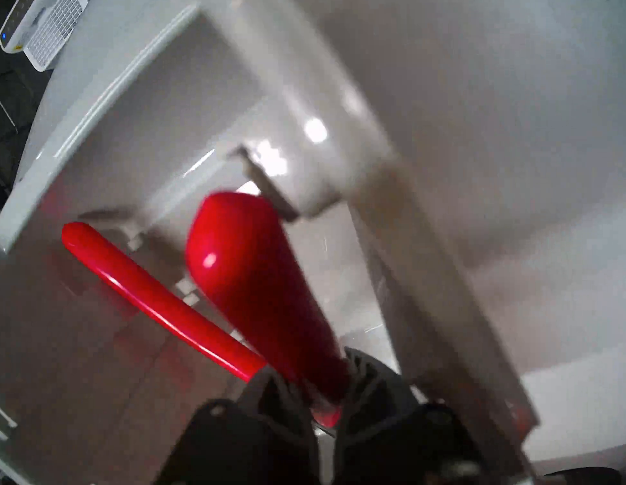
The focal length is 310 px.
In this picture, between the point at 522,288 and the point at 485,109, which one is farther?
the point at 522,288

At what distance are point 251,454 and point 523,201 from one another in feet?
0.478

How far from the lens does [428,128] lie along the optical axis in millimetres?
132

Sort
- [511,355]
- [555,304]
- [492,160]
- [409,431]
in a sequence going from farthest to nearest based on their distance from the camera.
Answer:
[511,355]
[555,304]
[492,160]
[409,431]

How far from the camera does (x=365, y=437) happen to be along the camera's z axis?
6.7cm

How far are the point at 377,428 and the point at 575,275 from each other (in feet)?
0.466

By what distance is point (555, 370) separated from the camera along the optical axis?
175 millimetres

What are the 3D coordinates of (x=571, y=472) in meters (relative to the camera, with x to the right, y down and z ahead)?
(0.249, 0.219, 0.223)

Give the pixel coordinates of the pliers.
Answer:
(257, 285)

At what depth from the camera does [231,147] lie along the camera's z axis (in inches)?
6.38

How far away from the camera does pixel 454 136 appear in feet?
0.426

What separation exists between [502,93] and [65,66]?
0.244 metres

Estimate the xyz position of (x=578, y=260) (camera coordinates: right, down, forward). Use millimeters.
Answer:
(132, 8, 137)

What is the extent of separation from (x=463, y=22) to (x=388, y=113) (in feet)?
0.148

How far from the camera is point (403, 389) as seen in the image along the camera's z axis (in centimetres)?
8.8

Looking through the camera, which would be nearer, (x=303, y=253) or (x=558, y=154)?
(x=558, y=154)

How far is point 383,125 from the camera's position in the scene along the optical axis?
0.137 meters

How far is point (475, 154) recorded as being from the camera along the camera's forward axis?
0.427ft
